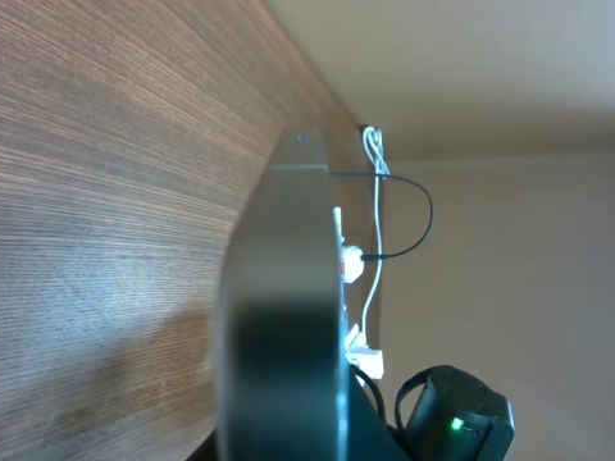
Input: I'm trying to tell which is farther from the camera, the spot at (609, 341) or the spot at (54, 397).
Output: The spot at (609, 341) lies farther out.
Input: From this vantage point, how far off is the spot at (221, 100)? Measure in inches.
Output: 14.7in from the camera.
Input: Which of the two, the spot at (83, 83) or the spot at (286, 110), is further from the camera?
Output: Probably the spot at (286, 110).
